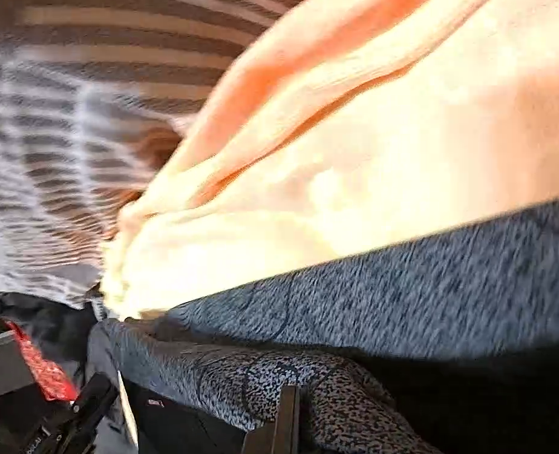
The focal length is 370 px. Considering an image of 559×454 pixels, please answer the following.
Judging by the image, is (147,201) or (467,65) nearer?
(467,65)

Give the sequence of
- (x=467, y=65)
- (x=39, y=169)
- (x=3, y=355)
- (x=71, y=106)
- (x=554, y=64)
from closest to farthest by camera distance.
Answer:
(x=554, y=64) < (x=467, y=65) < (x=71, y=106) < (x=39, y=169) < (x=3, y=355)

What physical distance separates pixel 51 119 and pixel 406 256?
141mm

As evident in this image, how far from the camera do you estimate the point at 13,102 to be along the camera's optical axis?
0.103 metres

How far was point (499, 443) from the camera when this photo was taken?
0.090 meters

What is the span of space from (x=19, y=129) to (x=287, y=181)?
0.117m

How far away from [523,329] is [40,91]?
0.166 m

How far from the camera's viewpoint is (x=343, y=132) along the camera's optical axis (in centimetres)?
12.9

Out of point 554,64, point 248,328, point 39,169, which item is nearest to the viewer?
point 554,64

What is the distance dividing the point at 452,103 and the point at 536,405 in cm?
9.3

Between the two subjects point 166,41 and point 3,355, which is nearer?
point 166,41

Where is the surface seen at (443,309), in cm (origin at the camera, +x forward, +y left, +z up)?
(10.9, -5.2, -2.5)

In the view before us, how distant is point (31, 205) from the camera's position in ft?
0.613

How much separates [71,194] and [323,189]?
0.444 feet

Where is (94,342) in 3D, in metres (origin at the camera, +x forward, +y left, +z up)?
(0.652, 0.372, -0.211)

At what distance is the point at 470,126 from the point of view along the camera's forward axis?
0.318 ft

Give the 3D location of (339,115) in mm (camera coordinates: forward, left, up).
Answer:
(126, -20, 39)

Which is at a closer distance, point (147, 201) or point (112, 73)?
point (112, 73)

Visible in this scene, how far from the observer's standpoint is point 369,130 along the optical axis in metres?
0.124

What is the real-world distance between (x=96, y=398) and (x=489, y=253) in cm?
30.2

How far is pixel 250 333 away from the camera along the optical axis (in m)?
0.188

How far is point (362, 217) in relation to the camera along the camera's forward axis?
13.8cm

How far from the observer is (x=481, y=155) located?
9.5 cm
